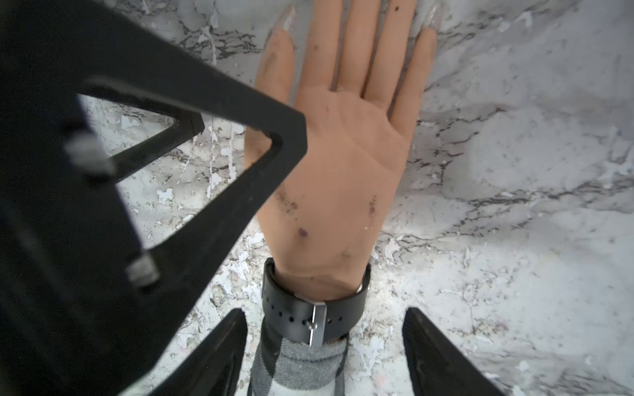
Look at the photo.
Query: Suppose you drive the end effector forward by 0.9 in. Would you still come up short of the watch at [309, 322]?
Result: no
